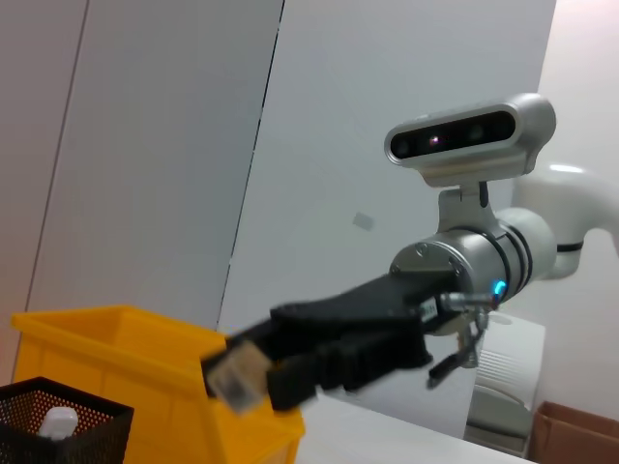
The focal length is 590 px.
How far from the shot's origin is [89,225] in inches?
24.72

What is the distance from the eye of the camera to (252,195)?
3.137 ft

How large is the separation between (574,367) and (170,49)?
2.804 m

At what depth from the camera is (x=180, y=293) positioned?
0.831 metres

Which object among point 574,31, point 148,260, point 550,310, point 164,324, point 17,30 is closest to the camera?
point 17,30

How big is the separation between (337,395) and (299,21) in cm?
58.8

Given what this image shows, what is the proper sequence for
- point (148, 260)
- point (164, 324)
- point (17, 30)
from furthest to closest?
point (148, 260)
point (164, 324)
point (17, 30)

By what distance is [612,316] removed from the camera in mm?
2872

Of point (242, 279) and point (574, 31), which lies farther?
point (574, 31)

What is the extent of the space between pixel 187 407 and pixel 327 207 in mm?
545

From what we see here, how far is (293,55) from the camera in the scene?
3.094 ft

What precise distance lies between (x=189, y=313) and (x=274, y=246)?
0.568ft

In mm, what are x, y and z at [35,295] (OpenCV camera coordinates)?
(-259, 59, 576)

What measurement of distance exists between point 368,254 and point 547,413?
2475mm

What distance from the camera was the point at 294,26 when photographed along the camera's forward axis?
3.097 ft

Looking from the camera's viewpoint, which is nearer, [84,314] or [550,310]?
[84,314]

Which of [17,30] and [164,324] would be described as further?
[164,324]

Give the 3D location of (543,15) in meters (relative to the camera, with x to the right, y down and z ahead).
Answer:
(0.336, -0.308, 0.835)

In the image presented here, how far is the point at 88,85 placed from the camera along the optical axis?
590 millimetres

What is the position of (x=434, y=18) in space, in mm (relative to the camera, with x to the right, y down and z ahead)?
(194, -320, 879)

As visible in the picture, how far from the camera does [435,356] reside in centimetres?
86.3

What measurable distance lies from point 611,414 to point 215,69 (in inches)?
111.43

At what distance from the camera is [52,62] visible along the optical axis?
0.542 m
